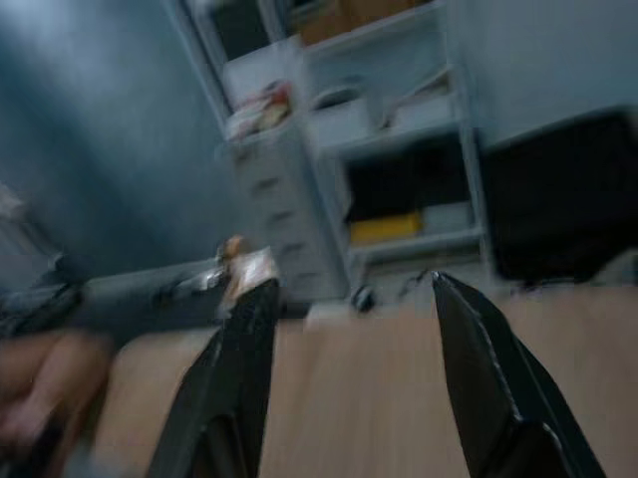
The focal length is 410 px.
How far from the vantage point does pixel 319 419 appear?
1.228ft

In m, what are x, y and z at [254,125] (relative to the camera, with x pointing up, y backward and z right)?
(0.380, -1.365, -0.230)

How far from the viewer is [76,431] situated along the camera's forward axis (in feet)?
1.56

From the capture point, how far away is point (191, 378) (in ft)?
0.24

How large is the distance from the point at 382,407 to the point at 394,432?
0.03 metres

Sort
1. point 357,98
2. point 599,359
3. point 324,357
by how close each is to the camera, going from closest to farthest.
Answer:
point 599,359
point 324,357
point 357,98

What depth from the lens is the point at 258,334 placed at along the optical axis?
0.281 ft

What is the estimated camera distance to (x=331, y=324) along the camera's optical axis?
0.48 m

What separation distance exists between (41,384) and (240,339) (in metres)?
0.55

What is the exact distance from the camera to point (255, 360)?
7.9 centimetres

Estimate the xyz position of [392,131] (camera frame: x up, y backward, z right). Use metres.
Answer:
(0.341, -1.296, 0.218)

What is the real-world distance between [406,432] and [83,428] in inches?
15.21

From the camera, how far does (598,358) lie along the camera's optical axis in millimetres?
334

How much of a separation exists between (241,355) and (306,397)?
13.84 inches

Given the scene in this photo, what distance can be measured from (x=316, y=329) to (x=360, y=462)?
6.99 inches

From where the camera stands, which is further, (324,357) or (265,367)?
(324,357)

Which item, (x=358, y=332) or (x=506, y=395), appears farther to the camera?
(x=358, y=332)

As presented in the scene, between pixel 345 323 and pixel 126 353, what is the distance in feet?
1.10

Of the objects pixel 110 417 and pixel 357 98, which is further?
pixel 357 98

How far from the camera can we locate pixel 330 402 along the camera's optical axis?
38.7 cm

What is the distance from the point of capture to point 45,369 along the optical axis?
518 mm

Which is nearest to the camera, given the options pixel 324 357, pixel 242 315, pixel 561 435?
pixel 561 435

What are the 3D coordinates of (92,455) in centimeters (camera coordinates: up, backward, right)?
(-23.1, -43.7, -24.7)
